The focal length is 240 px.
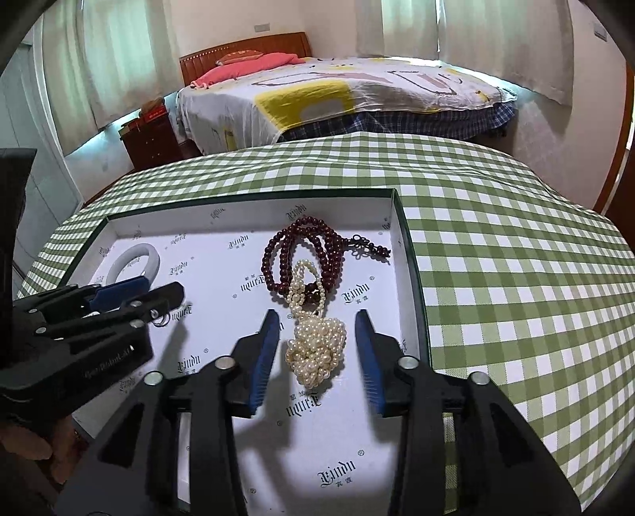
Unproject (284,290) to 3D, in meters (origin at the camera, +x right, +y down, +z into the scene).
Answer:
(-0.021, 0.022, 0.153)

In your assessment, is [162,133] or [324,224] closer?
[324,224]

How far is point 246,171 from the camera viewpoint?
0.923 feet

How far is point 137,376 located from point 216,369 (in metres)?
0.117

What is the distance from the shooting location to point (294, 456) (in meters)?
0.092

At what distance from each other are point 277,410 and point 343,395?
36mm

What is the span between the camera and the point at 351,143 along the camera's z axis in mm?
352

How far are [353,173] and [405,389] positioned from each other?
0.221 metres

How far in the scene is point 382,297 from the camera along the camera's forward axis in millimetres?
150

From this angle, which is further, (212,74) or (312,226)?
(212,74)

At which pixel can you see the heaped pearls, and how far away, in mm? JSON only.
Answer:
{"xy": [318, 351], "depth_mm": 114}

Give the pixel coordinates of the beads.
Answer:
[302,258]

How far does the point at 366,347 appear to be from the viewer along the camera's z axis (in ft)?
0.317

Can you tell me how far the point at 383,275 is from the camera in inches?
6.36

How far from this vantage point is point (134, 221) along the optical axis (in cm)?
22.0

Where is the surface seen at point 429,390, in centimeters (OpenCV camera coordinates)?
(3.4, 4.1, 6.2)

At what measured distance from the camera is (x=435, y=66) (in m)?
1.079

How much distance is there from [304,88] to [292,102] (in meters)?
0.045

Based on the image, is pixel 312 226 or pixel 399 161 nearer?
pixel 312 226
